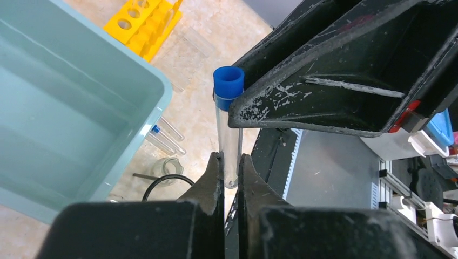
Determine if the teal bin located at column 86, row 95 is positioned left of the end effector. (yes/no)
yes
How far does the blue cap located at column 228, row 75 sit to either side of the jaws?
0.2 cm to the left
how far do the fingers have to go forward to get to the teal bin located at column 86, row 95
21.6 cm
